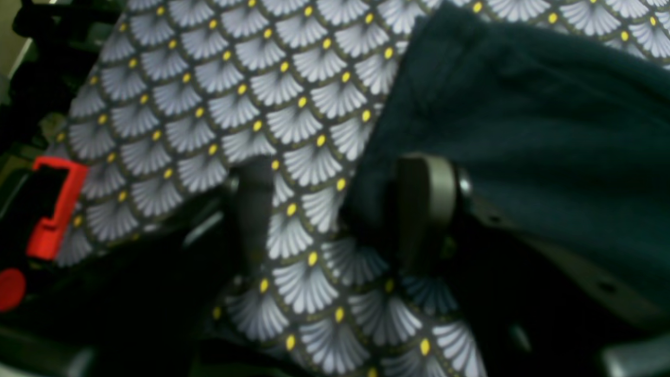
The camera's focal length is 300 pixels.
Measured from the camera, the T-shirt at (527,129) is 0.141 metres away.
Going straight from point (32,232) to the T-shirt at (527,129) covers 0.271 metres.
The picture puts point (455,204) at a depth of 0.083 metres.
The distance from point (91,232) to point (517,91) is 0.244 metres.
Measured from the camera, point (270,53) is 0.181 metres away.
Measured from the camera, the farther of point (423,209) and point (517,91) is point (517,91).
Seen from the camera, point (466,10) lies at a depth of 0.164 metres.
